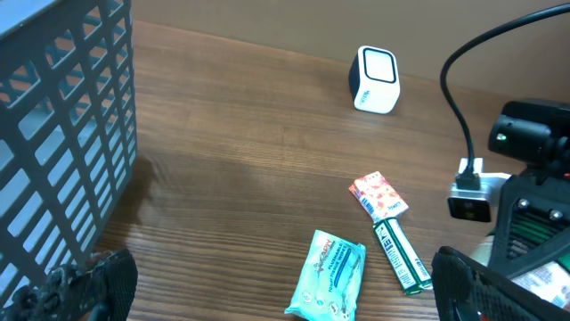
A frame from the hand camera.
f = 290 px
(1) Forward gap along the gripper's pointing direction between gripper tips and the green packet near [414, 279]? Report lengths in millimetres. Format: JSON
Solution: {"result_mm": 183}
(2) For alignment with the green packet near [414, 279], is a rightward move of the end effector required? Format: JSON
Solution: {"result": true}
